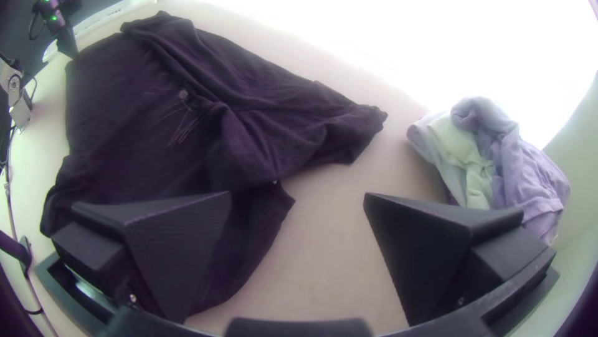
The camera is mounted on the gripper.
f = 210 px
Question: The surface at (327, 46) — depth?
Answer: Roughly 47.7 centimetres.

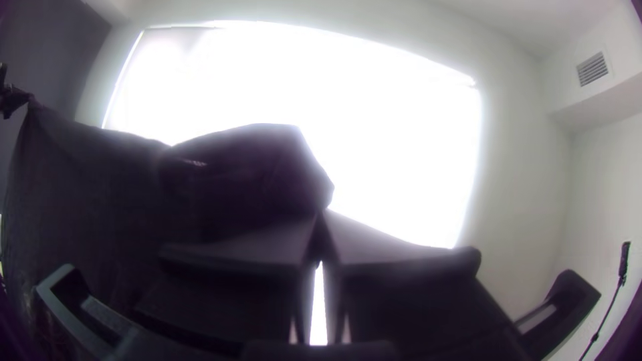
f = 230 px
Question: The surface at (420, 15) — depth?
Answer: Roughly 87.7 centimetres.

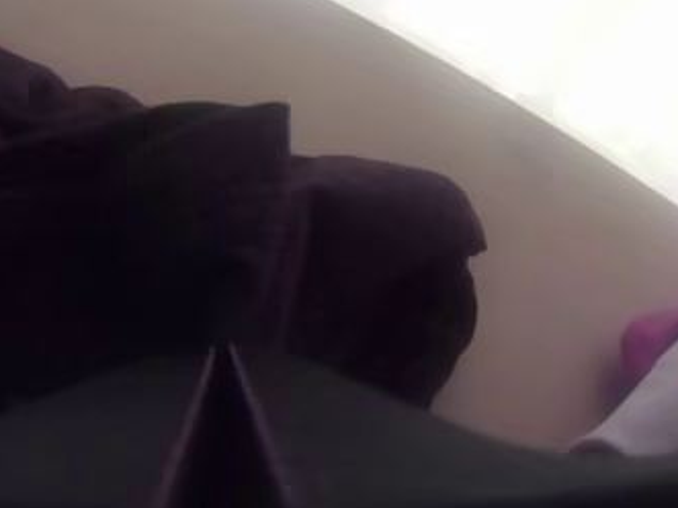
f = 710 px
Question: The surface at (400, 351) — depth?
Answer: Roughly 18.2 centimetres.

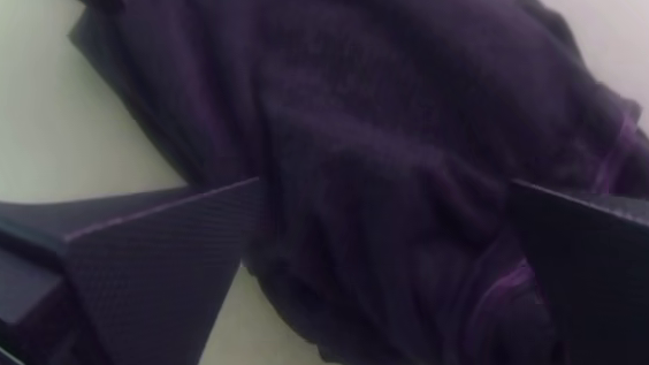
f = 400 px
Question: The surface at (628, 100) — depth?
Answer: Roughly 17.4 centimetres.

